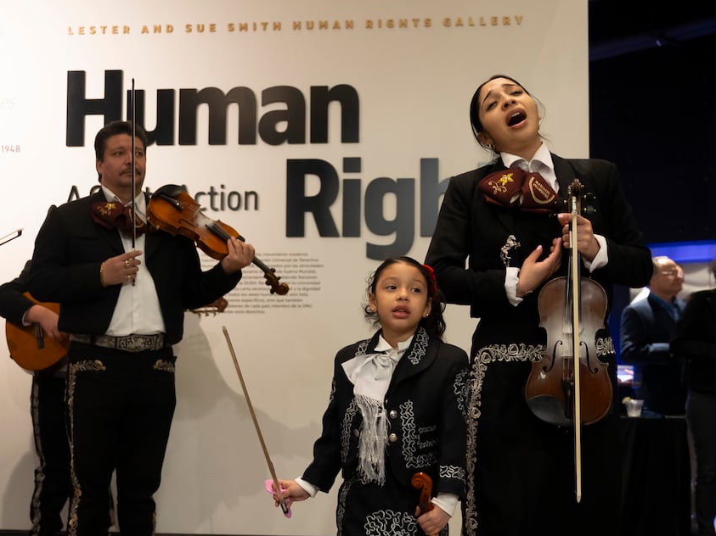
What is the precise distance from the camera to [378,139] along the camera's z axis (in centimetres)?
556

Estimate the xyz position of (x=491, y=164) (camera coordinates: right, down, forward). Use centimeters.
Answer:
(35, -27, 322)

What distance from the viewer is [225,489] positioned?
543 cm

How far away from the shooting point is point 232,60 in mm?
5620

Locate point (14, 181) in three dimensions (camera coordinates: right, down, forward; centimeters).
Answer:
(-164, -42, 556)

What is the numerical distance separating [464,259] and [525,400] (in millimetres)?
422

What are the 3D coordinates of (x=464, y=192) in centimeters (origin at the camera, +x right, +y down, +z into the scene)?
(28, -20, 319)

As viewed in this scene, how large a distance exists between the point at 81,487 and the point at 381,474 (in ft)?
5.23

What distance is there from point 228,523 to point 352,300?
3.92ft

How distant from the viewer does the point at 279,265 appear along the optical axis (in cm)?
552

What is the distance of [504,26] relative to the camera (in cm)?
555

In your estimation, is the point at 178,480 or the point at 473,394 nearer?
the point at 473,394

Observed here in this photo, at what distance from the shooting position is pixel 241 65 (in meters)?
5.61

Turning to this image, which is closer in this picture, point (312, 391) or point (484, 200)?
point (484, 200)

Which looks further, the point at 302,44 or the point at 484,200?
the point at 302,44

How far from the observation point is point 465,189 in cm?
320

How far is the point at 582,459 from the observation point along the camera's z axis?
2.96 m

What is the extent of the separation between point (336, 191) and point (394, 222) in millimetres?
306

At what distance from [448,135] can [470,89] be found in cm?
23

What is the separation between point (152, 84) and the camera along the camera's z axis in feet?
18.5

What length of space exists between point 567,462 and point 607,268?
504 mm
